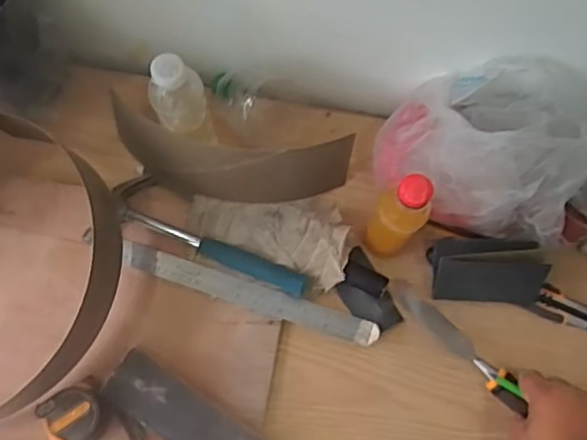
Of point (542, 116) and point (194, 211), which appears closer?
point (542, 116)

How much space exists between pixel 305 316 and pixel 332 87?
0.895 feet

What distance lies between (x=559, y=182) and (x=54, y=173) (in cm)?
58.8

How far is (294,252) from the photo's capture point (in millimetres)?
658

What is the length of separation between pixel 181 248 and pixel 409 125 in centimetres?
29.2

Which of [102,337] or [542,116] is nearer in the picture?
[542,116]

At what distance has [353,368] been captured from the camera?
64.3 centimetres

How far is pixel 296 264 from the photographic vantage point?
0.658 m

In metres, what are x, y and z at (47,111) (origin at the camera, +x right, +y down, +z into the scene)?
(-0.290, -0.128, 0.701)

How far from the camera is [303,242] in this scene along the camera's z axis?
659mm

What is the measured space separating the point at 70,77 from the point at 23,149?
0.354 feet

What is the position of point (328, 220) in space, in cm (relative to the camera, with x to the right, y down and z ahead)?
(4.0, 0.0, 67.7)

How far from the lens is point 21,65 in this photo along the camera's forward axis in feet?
2.146

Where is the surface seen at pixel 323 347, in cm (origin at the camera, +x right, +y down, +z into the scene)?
(3.3, 13.9, 64.7)

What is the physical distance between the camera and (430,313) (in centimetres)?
66.1

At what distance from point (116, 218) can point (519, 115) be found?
1.486ft

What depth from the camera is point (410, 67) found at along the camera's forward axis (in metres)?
0.683

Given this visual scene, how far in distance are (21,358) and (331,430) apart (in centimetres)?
34.4

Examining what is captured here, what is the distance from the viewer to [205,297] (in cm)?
66.8

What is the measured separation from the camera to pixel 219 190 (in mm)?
678

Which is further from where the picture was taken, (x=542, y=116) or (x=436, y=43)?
(x=436, y=43)
